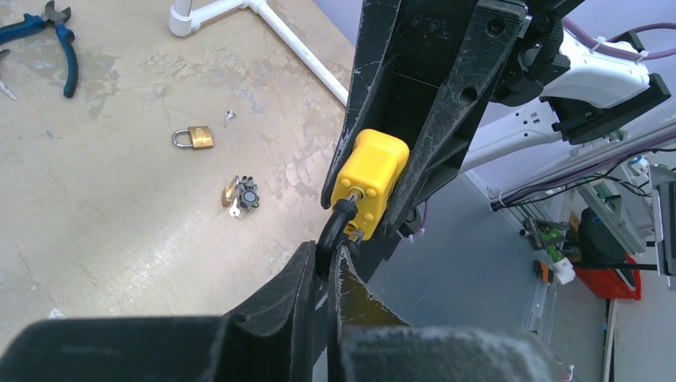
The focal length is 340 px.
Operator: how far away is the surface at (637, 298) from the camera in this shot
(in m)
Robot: 2.533m
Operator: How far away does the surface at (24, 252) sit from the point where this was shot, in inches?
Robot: 15.4in
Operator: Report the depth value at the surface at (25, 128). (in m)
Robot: 0.433m
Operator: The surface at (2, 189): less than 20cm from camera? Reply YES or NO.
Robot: NO
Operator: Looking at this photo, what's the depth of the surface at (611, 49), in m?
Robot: 0.365m
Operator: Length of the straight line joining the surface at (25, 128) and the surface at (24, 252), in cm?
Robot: 16.2cm
